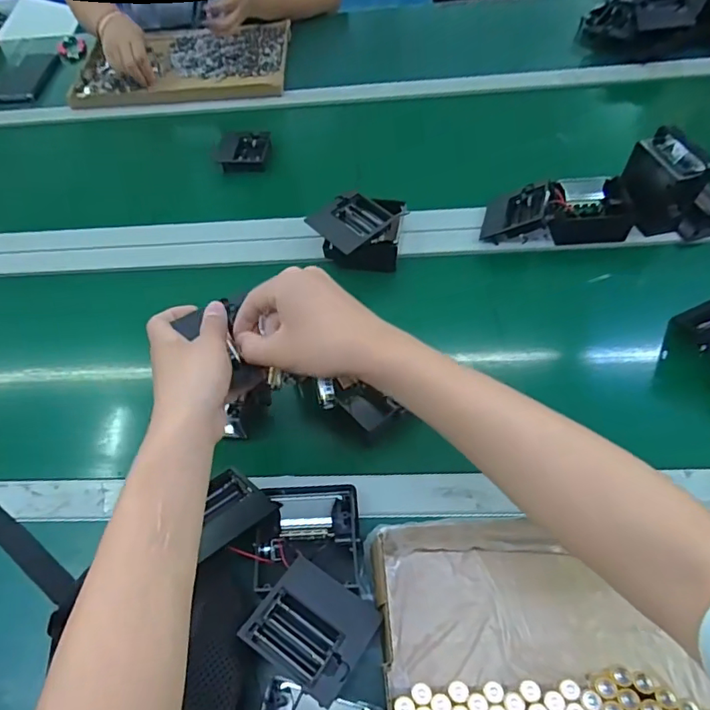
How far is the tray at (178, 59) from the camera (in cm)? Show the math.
Opposite edges: (77, 77), (286, 59)
Real span: about 40.0 cm
Span in the image = sqrt((286 - 77)^2 + (77 - 59)^2) = 210 px
Focal length: about 520 px
Distance = focal length * real span / span in the image = 520 * 40.0 / 210 = 99.0 cm
